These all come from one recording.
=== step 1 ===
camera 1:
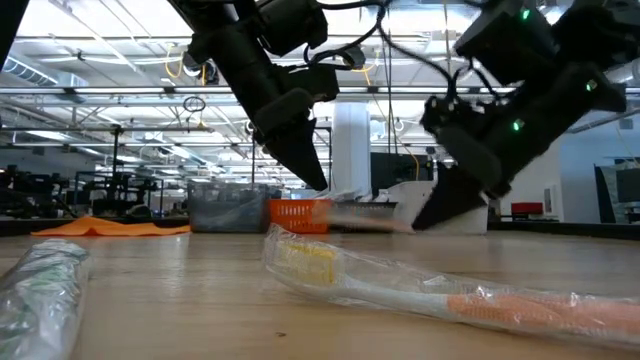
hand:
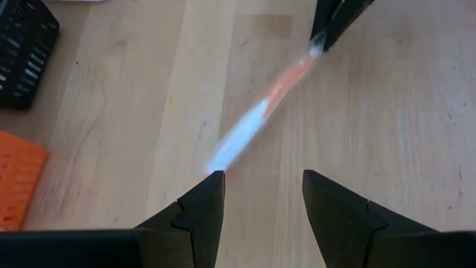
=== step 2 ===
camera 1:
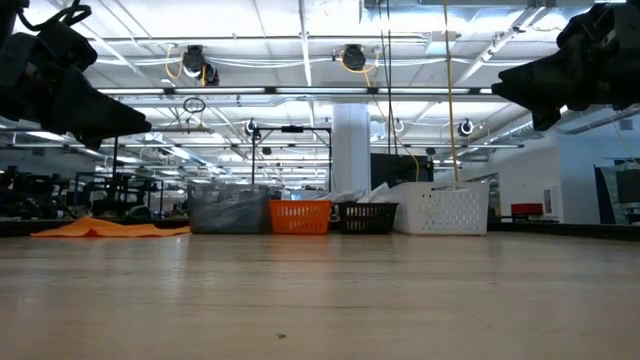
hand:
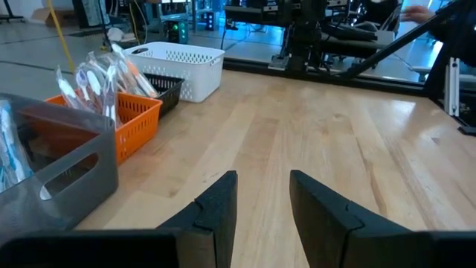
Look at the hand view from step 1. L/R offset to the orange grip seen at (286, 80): 25 mm right
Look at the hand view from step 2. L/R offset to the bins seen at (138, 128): 151 mm left
